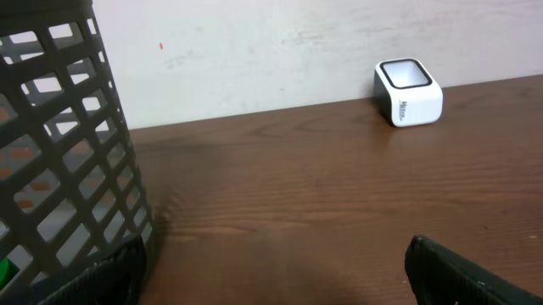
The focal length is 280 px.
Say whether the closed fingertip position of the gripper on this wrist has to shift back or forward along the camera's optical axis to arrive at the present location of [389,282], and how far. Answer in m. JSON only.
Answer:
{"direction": "forward", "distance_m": 0.156}

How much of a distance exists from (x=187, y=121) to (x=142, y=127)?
0.107 meters

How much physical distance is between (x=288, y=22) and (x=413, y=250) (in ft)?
1.743

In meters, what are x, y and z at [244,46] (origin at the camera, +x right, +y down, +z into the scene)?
(-0.058, -0.216, 0.556)

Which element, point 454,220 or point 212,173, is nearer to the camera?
point 454,220

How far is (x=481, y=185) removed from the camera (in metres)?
0.340

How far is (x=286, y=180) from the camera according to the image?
0.402m

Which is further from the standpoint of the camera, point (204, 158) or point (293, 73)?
point (293, 73)

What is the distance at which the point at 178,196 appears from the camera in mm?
400

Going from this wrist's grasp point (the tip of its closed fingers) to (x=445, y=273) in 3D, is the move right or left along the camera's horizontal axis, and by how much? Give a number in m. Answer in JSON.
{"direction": "right", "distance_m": 0.047}

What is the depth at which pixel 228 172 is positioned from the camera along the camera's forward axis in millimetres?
438

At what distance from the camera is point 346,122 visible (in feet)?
1.735

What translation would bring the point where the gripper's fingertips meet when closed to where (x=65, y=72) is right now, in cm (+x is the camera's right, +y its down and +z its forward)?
(-14.4, -9.0, 9.5)

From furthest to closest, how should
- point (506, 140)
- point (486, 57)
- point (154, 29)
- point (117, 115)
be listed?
point (486, 57), point (154, 29), point (506, 140), point (117, 115)

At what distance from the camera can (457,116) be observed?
0.493 meters

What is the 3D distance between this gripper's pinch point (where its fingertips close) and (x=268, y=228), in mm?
240

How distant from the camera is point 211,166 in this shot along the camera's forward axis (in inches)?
18.05

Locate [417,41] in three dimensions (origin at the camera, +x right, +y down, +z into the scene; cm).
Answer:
(29.5, -23.1, 56.3)

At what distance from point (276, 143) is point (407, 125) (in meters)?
0.235

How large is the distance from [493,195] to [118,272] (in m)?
0.394

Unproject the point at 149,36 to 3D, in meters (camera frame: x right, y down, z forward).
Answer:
(-0.244, -0.229, 0.539)

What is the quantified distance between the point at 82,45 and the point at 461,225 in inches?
15.40

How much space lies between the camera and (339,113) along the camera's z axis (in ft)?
1.868

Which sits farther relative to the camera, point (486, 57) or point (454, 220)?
point (486, 57)

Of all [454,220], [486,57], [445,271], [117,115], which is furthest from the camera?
[486,57]

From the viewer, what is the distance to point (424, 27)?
551mm

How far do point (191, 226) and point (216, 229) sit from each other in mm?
35
